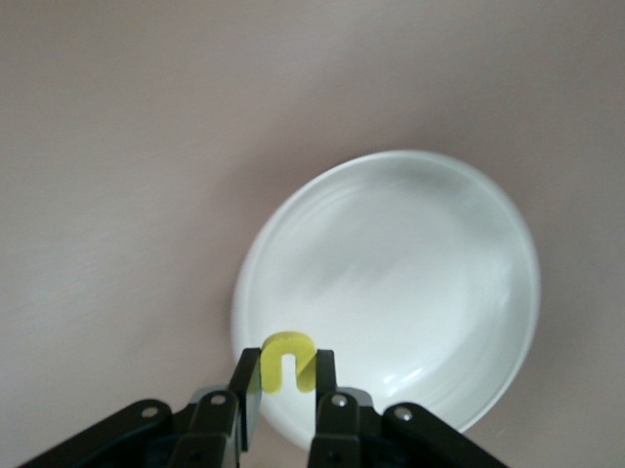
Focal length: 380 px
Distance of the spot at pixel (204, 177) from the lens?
23.0 centimeters
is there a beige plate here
yes
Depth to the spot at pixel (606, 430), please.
31.1 centimeters
